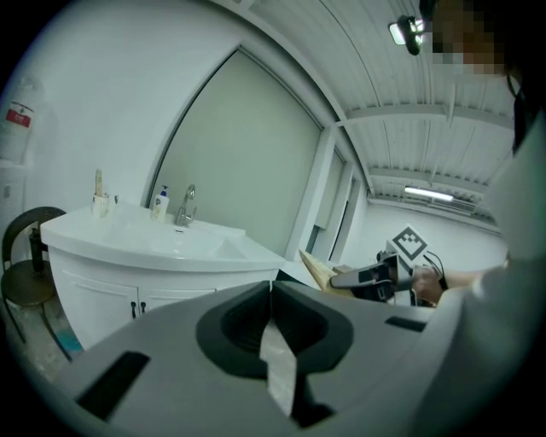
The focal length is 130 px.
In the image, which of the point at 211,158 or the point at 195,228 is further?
the point at 211,158

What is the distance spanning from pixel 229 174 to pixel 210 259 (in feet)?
2.654

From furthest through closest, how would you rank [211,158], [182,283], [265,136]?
[265,136] → [211,158] → [182,283]

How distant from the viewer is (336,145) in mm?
2048

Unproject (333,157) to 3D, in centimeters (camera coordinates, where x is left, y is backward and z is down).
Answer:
(-112.8, -212.3, -113.8)

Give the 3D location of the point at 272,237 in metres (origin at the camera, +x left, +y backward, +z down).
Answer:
(0.006, -1.507, 0.224)

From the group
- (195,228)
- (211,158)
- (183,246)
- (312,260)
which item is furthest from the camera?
(211,158)

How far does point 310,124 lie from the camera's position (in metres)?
1.550

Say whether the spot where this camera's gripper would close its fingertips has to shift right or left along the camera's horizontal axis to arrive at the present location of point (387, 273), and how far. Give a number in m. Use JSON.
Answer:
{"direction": "right", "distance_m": 0.188}

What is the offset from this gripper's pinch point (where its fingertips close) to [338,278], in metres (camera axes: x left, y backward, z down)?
(-0.112, -0.099, 0.057)

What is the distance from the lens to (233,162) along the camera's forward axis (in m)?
1.016

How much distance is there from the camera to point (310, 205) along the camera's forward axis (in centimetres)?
164.0

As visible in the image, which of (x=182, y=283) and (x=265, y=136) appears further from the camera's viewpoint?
(x=265, y=136)

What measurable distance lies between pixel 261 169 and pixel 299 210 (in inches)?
31.11

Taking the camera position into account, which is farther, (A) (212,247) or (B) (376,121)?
(B) (376,121)

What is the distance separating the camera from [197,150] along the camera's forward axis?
2.661 ft

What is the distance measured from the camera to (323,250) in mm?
2386

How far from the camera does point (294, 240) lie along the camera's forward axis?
1685 mm

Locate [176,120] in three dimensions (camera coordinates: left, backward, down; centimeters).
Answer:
(64.9, -61.4, -65.8)

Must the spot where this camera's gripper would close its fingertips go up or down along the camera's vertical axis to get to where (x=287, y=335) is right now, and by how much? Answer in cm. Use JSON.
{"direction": "down", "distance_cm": 4.0}

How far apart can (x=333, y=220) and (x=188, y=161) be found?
2435 mm

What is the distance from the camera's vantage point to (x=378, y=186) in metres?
3.303

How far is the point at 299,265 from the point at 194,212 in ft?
3.943

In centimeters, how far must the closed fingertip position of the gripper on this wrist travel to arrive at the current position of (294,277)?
81.7

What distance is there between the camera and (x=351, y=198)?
2.968 metres

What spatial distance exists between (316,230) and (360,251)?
2498 millimetres

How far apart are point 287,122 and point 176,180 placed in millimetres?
1308
